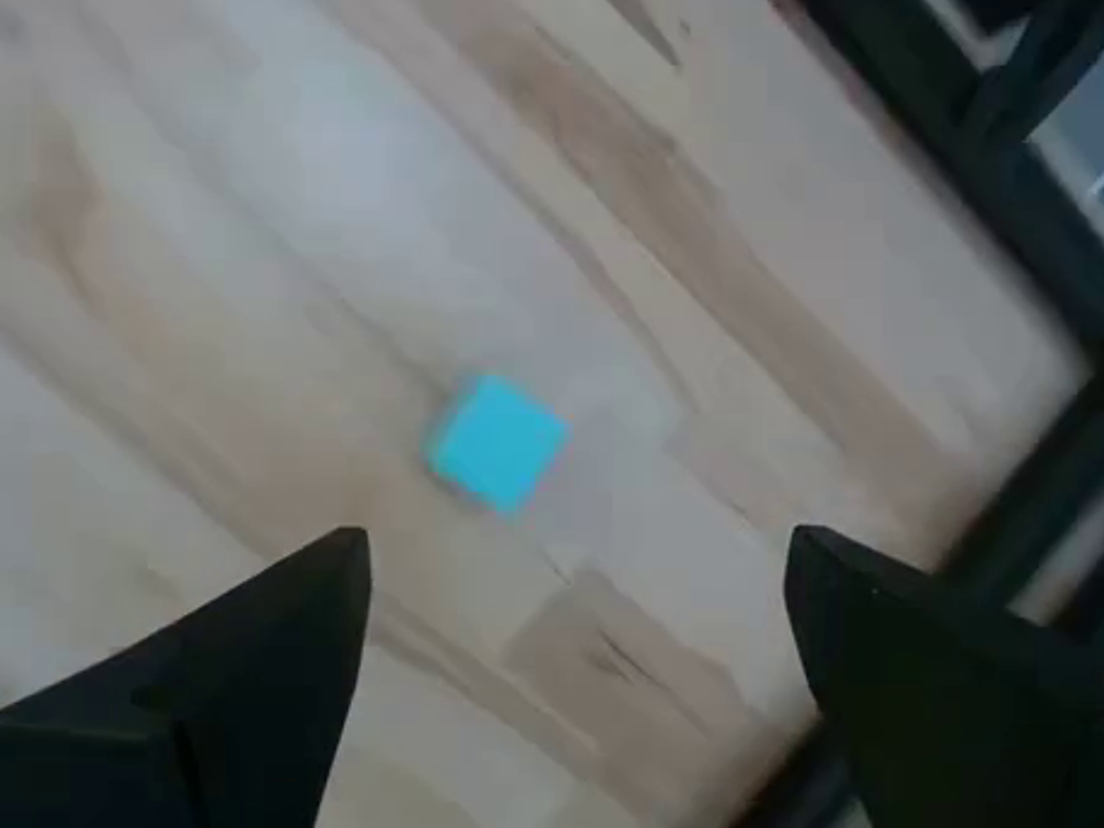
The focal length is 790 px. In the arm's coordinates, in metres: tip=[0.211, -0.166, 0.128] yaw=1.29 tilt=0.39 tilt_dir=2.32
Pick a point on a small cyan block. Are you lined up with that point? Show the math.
Small cyan block: at (497, 444)
Going straight down, the gripper lands at: (462, 483)
Offset right in the image ≈ 0.009 m
Offset up in the image ≈ 0.011 m
Image right, in the arm's axes = (cos(yaw), sin(yaw)) = (cos(1.29), sin(1.29)) = (0.277, 0.961)
Image up, in the arm's axes = (-sin(yaw), cos(yaw)) = (-0.961, 0.277)
Move = offset right · image right + offset up · image up = 0.009 · (0.277, 0.961) + 0.011 · (-0.961, 0.277) = (-0.008, 0.012) m
Goal = tip + move = (0.211, -0.166) + (-0.008, 0.012) = (0.203, -0.154) m
Distance to move = √((-0.008)² + 0.012²) = 0.014 m
Lined up (within 0.02 m)? 0.014 < 0.02, so yes
